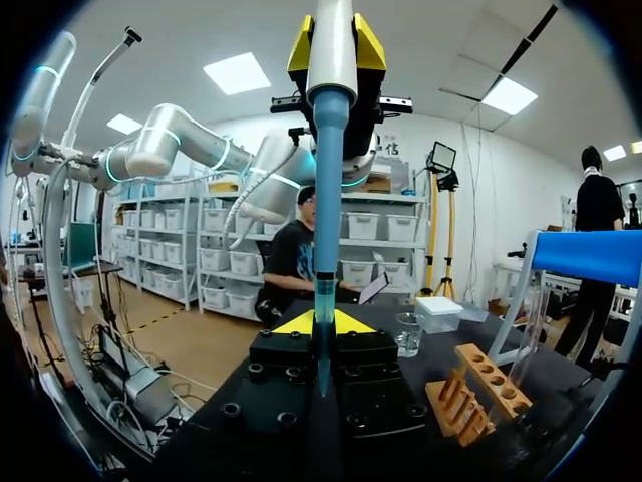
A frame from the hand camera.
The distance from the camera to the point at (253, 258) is 1.92 metres.
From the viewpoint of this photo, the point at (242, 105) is 2.30 metres away.
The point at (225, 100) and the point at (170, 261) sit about 2.16 metres from each other.
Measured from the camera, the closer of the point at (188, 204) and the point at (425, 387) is the point at (425, 387).
